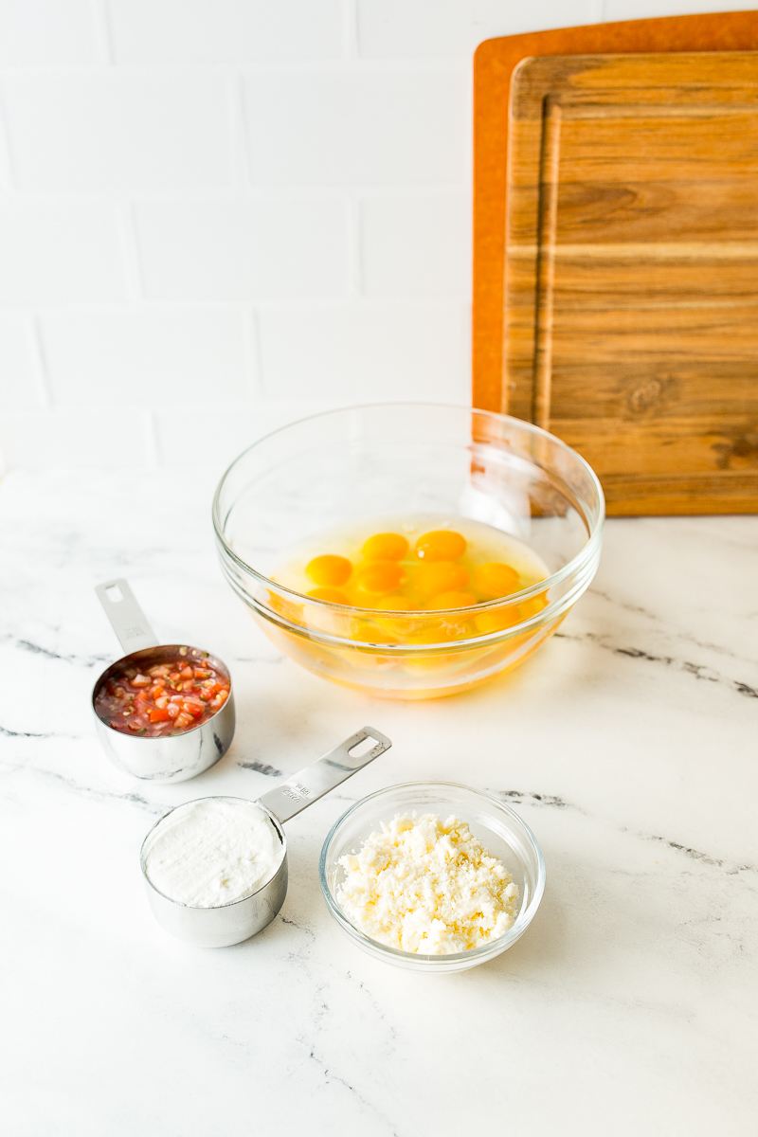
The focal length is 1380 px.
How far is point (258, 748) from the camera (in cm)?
82.1
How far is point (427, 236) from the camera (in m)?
0.993
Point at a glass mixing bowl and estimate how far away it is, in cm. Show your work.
Pixel: (394, 485)
Endpoints: (217, 536), (599, 536)
Apparent span = 599 - 217 = 382 px
True span ≈ 26.9 cm
Distance from the camera = focal length * true span / apparent span = 1380 * 26.9 / 382 = 97.2 cm
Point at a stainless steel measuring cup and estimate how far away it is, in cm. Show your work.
Pixel: (274, 888)
Endpoints: (178, 938), (371, 727)
Apparent span = sqrt((371 - 178)^2 + (938 - 727)^2) = 286 px
True span ≈ 14.4 cm
Distance from the camera = focal length * true span / apparent span = 1380 * 14.4 / 286 = 69.5 cm
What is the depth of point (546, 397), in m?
0.988
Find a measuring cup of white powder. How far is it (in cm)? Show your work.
Pixel: (238, 849)
Endpoints: (158, 920), (379, 731)
Apparent span = sqrt((379 - 158)^2 + (920 - 731)^2) = 291 px
True span ≈ 14.7 cm
Distance from the camera = focal length * true span / apparent span = 1380 * 14.7 / 291 = 69.7 cm
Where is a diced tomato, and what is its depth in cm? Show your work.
Pixel: (163, 697)
Endpoints: (97, 710), (228, 683)
Apparent span = sqrt((228 - 97)^2 + (710 - 683)^2) = 134 px
True span ≈ 7.8 cm
Distance from the camera = focal length * true span / apparent span = 1380 * 7.8 / 134 = 80.3 cm
